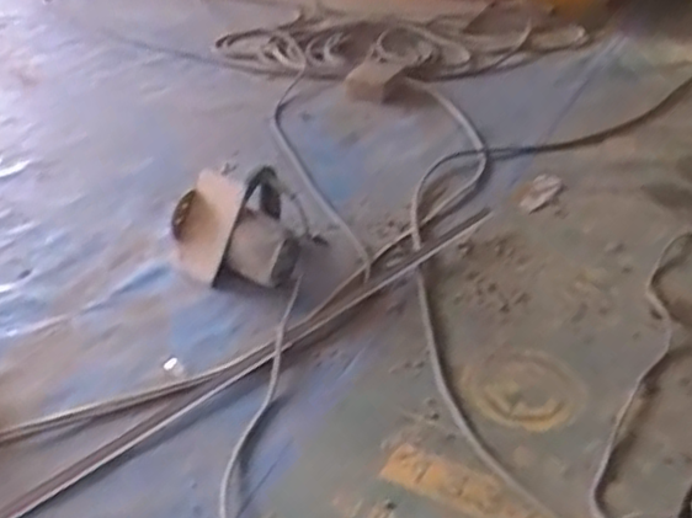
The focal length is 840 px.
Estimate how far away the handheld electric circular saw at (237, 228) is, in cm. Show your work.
Opposite edges: (174, 240), (326, 241)
True span: about 24.3 cm
Span in pixels = sqrt((326 - 174)^2 + (241 - 240)^2) = 152 px
Distance from the camera = focal length * true span / span in pixels = 840 * 24.3 / 152 = 134.3 cm
